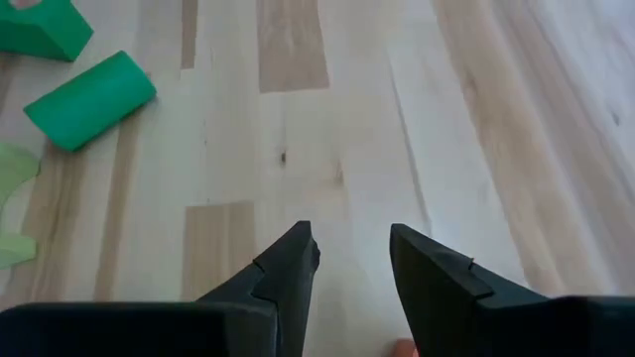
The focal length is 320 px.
Prompt: In this picture, the light-green arch at 12,168 is left of the gripper or right?
Response: left

Prompt: Do the fingers need to come up or go down in the wrist cam's view to aim at the green block at 45,24?
Response: up

Prompt: Give the horizontal offset in the image from the fingertips to the green block at 45,24. I need it in centimetres.
Response: left 18.0 cm

Prompt: relative position of the green cylinder at 89,99 wrt fingertips in gripper coords
I need it in centimetres.
Response: left 14.0 cm / up 3.6 cm / forward 8.5 cm

Prompt: Along the gripper's own up/down axis, how far is the light-green arch at 12,168 from the gripper's pointing line in centimetres?
Response: up 0.2 cm

